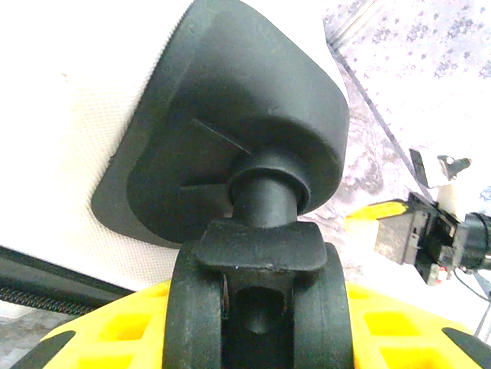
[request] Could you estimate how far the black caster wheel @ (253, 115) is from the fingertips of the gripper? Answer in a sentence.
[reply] The gap between the jaw tips and the black caster wheel @ (253, 115) is about 2.2 inches.
